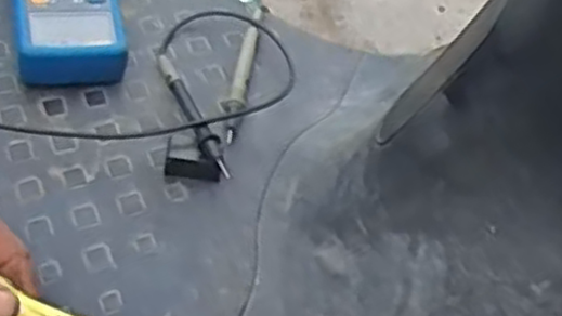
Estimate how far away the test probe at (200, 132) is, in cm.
51.2
